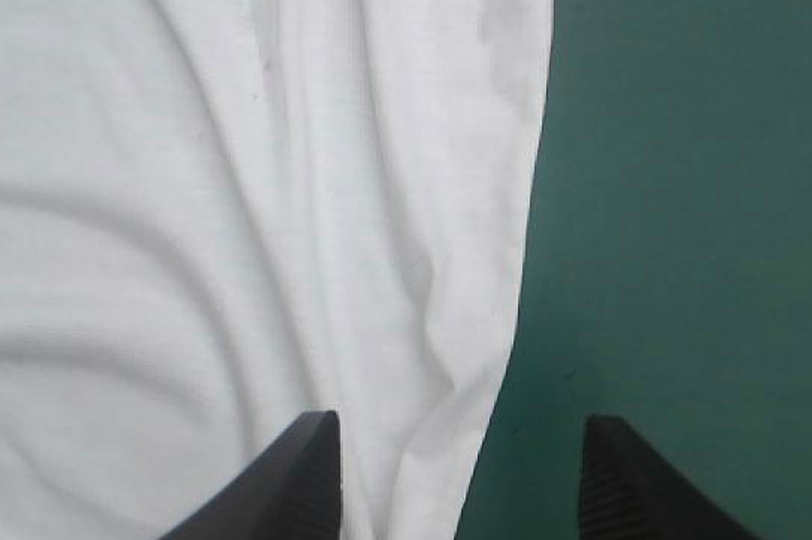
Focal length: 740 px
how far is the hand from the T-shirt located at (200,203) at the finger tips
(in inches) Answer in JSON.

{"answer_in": 9.0}

